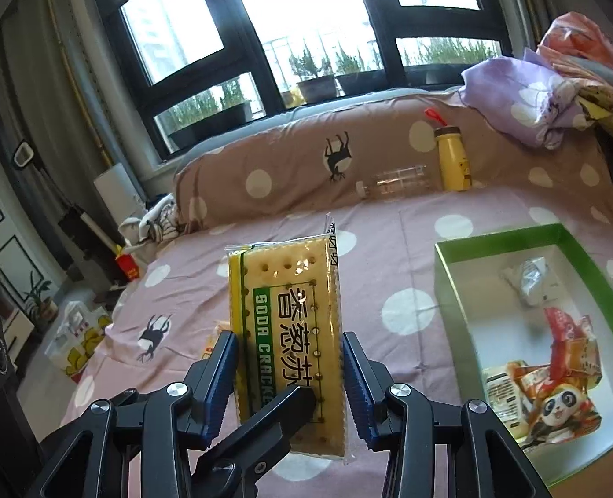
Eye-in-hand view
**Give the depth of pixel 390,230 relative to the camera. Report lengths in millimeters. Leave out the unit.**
457

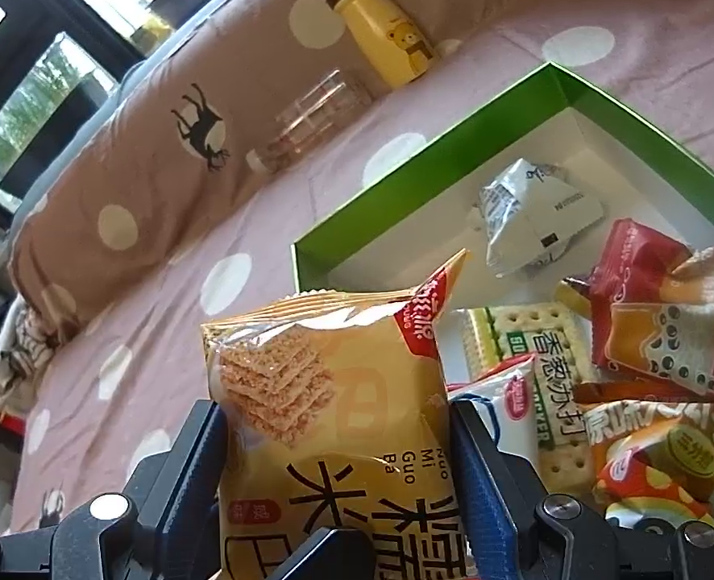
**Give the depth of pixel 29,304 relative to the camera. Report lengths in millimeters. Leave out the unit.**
743

